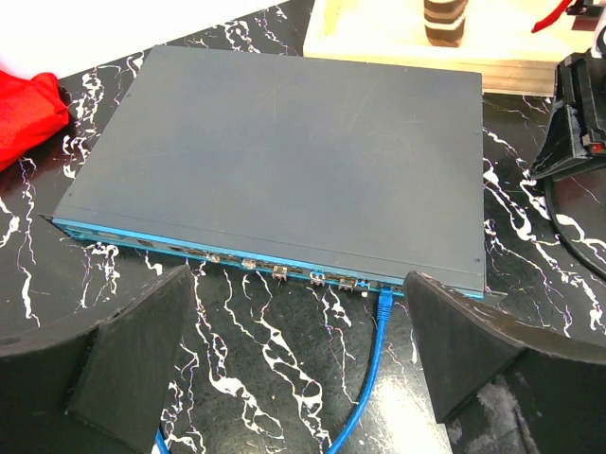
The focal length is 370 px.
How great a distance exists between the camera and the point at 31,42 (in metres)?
0.51

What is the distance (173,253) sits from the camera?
0.40 metres

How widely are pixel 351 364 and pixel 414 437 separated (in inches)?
3.09

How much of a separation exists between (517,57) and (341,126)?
23.6 cm

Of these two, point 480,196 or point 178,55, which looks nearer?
point 480,196

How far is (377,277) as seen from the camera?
0.34 metres

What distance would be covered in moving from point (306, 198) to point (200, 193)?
113 mm

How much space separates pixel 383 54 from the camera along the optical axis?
47.2 cm

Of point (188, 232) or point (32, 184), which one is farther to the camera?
point (32, 184)

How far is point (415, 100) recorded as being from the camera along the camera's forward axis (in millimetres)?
435

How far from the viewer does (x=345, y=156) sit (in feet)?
1.32

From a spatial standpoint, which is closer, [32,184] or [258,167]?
[258,167]

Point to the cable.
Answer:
(366, 397)

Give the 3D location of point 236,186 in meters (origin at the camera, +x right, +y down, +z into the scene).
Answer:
(-0.072, -0.047, 0.393)

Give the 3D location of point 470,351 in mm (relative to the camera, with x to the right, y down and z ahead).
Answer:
(42, 31, 94)

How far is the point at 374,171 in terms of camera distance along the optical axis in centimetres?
39.2

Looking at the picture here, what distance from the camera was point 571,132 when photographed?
345mm

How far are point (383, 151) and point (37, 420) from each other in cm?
38.3

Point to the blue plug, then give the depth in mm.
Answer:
[383,301], 349 mm

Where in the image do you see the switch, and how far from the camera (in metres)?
[275,142], 0.419 metres
